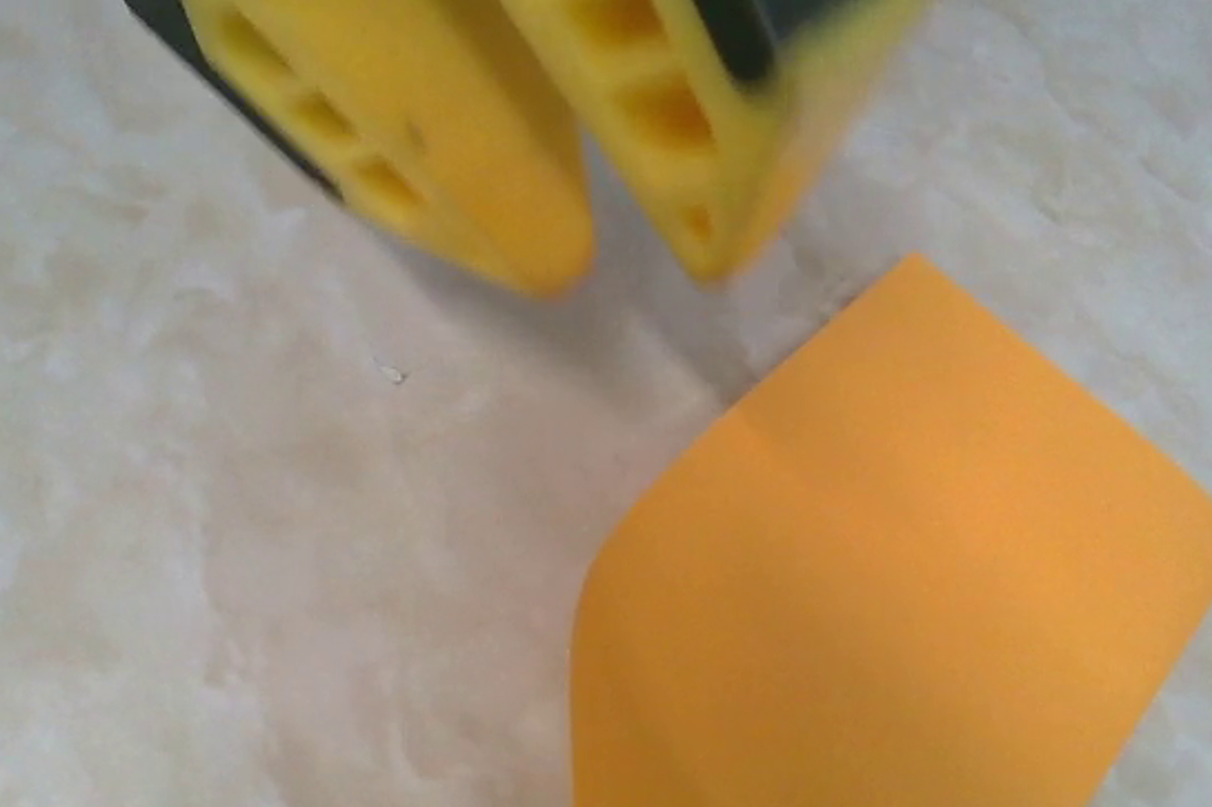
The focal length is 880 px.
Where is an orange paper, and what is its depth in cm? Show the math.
Location: (879, 634)
Opposite edges: (663, 479), (1110, 763)
Size in pixels = √((1110 - 663)² + (763 - 479)²) = 530 px
True size ≈ 10.0 cm
Distance from the camera = focal length · true size / size in pixels = 880 · 10.0 / 530 = 16.6 cm
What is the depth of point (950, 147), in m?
0.232
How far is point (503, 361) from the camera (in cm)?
18.0
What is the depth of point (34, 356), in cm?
16.3
